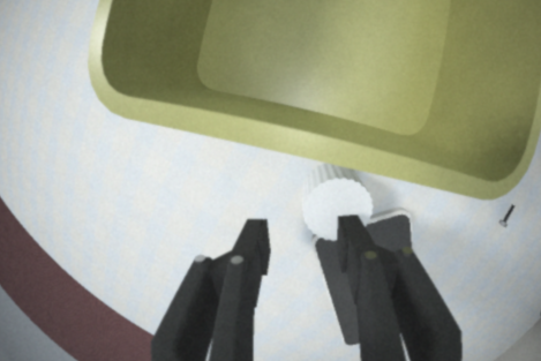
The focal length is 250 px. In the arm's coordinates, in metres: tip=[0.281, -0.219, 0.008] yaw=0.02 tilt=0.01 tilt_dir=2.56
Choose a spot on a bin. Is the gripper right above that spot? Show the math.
Bin: pixel (344, 39)
Where the gripper would land: (302, 206)
Offset right in the picture ~ 0.026 m
Offset up in the picture ~ 0.100 m
Picture right, in the arm's axes = (cos(yaw), sin(yaw)) = (cos(0.02), sin(0.02)) = (1.000, 0.020)
Picture up, in the arm's axes = (-sin(yaw), cos(yaw)) = (-0.020, 1.000)
Move = offset right * picture right + offset up * picture up = 0.026 * (1.000, 0.020) + 0.100 * (-0.020, 1.000) = (0.024, 0.101) m
New position = tip + move = (0.281, -0.219) + (0.024, 0.101) = (0.305, -0.118) m
Length of the move = sqrt(0.024**2 + 0.101**2) = 0.104 m
Lined up (within 0.02 m)? 0.104 >= 0.02, so no
